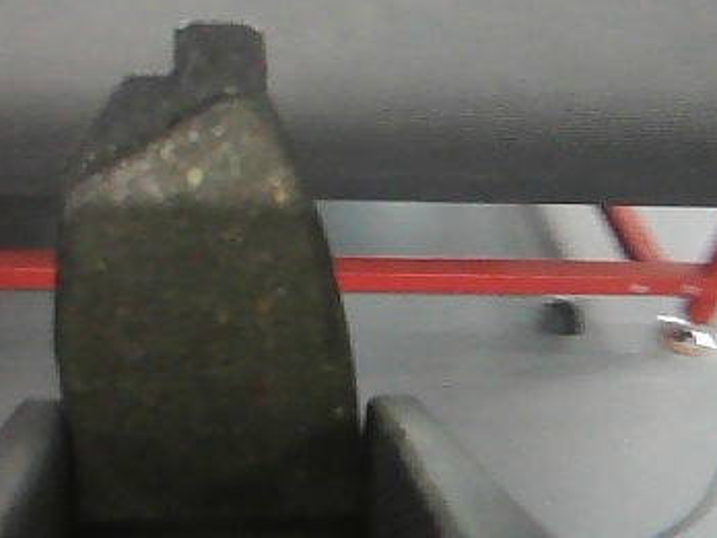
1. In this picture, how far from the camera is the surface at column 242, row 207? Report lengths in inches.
4.3
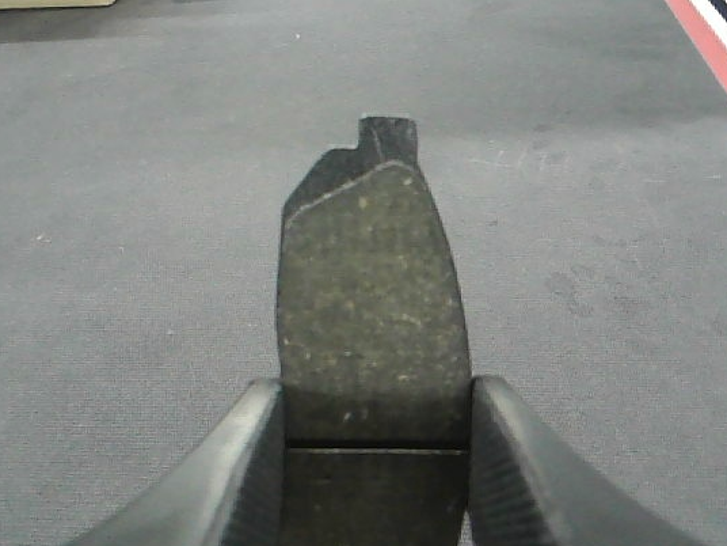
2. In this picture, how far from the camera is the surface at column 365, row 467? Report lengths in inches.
4.8
